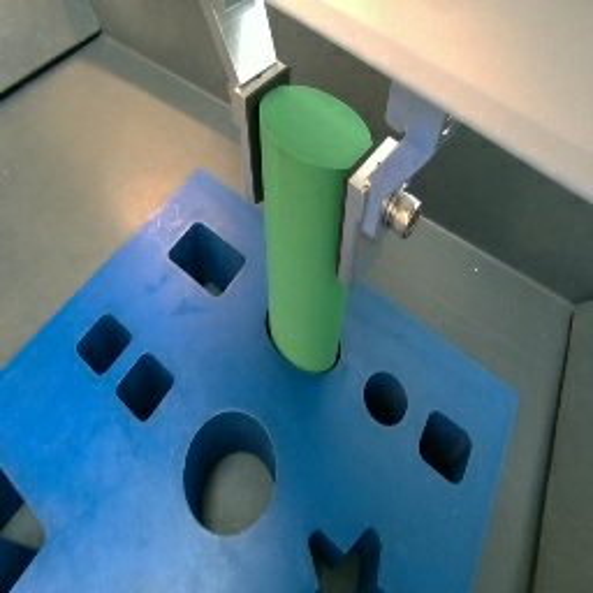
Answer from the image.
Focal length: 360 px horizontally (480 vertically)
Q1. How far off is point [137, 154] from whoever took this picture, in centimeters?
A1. approx. 34.2 cm

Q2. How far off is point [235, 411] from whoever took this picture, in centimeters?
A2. approx. 18.2 cm

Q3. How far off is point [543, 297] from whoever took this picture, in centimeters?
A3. approx. 28.2 cm

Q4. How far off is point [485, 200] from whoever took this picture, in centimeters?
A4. approx. 28.3 cm

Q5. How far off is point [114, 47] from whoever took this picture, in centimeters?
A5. approx. 42.4 cm

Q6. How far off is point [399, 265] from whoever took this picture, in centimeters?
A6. approx. 29.2 cm

